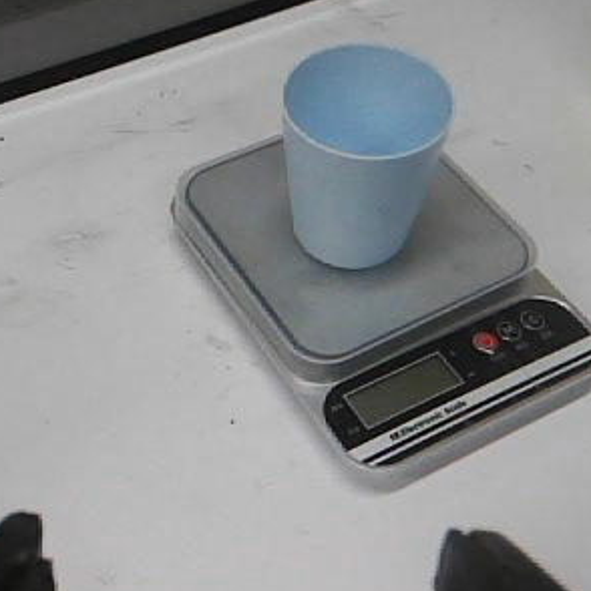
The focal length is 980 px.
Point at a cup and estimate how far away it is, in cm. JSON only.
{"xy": [366, 107], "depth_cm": 46.4}
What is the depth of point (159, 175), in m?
0.571
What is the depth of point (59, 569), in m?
0.422
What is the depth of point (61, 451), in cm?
45.8
